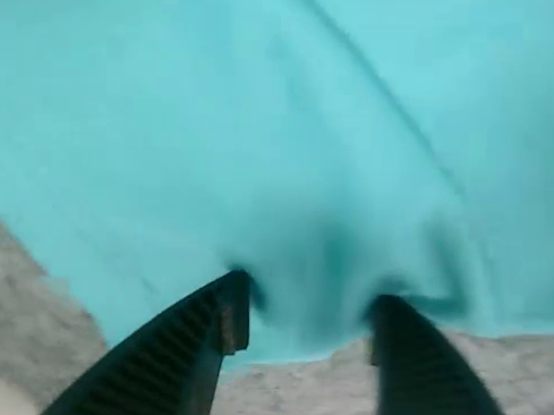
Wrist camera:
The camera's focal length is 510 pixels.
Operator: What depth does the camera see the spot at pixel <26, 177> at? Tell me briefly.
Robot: Depth: 0.113 m.
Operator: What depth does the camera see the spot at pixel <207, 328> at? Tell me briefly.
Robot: Depth: 0.108 m.
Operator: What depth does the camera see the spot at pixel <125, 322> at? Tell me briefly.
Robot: Depth: 0.138 m.
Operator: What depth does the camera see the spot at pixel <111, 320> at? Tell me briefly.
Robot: Depth: 0.138 m.
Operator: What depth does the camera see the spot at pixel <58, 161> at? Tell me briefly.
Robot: Depth: 0.110 m.
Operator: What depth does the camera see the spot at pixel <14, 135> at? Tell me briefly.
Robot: Depth: 0.106 m.
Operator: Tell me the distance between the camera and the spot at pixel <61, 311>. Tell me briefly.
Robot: 0.139 m, roughly.
